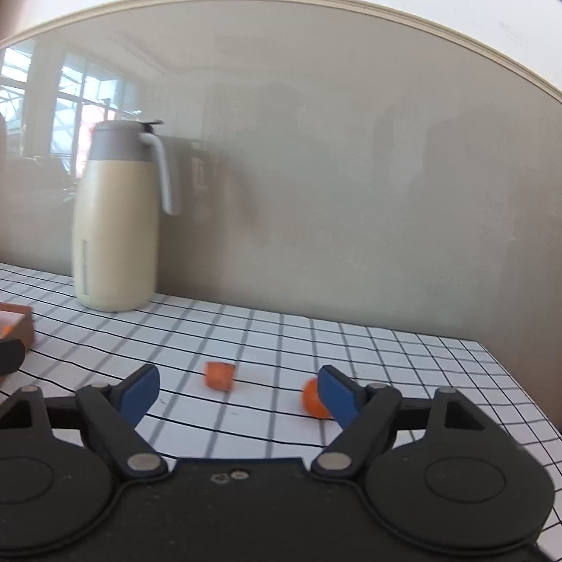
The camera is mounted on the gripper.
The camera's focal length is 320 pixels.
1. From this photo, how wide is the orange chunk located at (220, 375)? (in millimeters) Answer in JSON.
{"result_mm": 31}
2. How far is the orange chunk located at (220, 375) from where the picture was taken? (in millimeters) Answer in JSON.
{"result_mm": 311}
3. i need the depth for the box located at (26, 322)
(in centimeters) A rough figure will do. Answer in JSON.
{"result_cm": 31}
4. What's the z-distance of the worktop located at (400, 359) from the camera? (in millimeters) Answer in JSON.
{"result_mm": 416}
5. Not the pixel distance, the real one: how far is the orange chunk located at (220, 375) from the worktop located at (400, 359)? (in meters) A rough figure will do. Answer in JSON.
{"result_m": 0.27}
